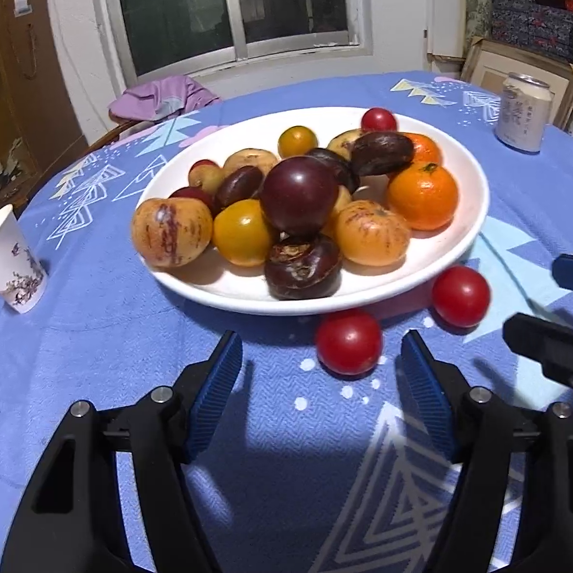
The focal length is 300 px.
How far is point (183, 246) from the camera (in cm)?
13.0
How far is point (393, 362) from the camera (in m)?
0.135
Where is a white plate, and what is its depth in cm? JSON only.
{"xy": [210, 279], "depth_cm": 16.2}
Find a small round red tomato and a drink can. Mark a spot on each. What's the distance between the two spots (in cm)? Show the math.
Small round red tomato: at (349, 339), depth ≈ 12.0 cm
Drink can: at (527, 97), depth ≈ 23.3 cm
Gap in the image plane ≈ 30.0 cm
Depth gap = 23.3 - 12.0 = 11.3 cm
Straight-line distance = √(gap in the image plane² + depth gap²) = √(30.0² + 11.3²) = 32.1 cm
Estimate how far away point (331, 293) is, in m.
0.150
